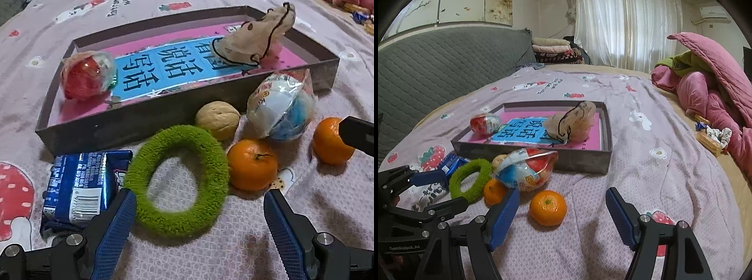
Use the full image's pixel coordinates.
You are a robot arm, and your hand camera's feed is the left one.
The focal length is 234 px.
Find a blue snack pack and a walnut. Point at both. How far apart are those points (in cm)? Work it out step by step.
Blue snack pack: pixel (78, 187), depth ≈ 13.6 cm
Walnut: pixel (217, 120), depth ≈ 17.2 cm
Gap in the image plane ≈ 10.4 cm
Depth gap = 17.2 - 13.6 = 3.6 cm
Distance = sqrt(gap in the image plane^2 + depth gap^2) = sqrt(10.4^2 + 3.6^2) = 11.0 cm
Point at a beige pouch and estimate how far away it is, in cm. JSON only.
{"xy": [256, 36], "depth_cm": 21.5}
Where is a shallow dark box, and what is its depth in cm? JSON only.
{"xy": [145, 114], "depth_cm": 17.8}
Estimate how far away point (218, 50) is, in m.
0.255
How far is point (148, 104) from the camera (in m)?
0.173
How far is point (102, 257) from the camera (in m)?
0.069
